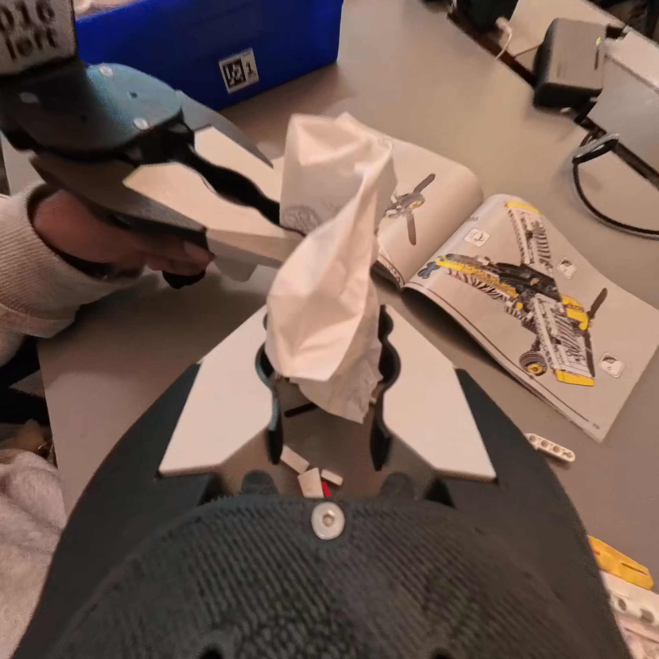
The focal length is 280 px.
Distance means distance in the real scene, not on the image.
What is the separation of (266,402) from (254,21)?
0.38 metres

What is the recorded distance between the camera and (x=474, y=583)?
43 millimetres

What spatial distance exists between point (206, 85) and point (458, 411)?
1.309ft

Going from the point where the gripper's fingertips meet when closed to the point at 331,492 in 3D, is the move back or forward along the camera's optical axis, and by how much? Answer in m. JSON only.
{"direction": "forward", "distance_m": 0.042}

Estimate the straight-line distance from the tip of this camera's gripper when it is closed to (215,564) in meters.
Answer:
0.12

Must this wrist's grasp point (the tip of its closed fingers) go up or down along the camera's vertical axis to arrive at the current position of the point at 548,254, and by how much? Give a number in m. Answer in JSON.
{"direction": "up", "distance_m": 0.049}

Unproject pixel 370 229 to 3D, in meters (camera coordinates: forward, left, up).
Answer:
(0.091, -0.013, 0.033)

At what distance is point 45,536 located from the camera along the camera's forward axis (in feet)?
0.67

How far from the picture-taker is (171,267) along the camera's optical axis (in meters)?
0.19

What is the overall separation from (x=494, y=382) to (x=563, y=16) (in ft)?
1.69

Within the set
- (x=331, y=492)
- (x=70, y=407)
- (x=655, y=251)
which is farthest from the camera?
(x=655, y=251)

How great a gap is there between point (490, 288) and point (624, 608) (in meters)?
0.20

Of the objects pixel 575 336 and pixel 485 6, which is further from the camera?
pixel 485 6

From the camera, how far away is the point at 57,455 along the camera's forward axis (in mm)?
209

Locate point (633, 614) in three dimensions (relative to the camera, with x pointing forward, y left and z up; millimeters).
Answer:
(154, -169, -158)

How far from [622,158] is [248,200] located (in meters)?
0.39

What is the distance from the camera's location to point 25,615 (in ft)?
0.56

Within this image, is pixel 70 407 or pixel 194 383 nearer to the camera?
pixel 194 383

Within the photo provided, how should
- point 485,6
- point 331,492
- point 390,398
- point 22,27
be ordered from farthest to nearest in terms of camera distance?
point 485,6 → point 331,492 → point 22,27 → point 390,398

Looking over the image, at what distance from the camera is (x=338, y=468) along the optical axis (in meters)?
0.20

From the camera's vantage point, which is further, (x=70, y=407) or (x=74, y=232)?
(x=70, y=407)

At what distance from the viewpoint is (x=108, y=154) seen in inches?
4.83

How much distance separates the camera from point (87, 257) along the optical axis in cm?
17.3

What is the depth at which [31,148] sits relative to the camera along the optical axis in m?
0.12

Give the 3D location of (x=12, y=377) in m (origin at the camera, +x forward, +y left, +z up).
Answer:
(0.274, 0.314, -0.047)

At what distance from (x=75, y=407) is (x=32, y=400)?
26.9cm

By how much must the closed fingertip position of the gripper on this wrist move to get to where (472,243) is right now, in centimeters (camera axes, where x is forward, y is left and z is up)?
(7.7, -11.9, 5.7)
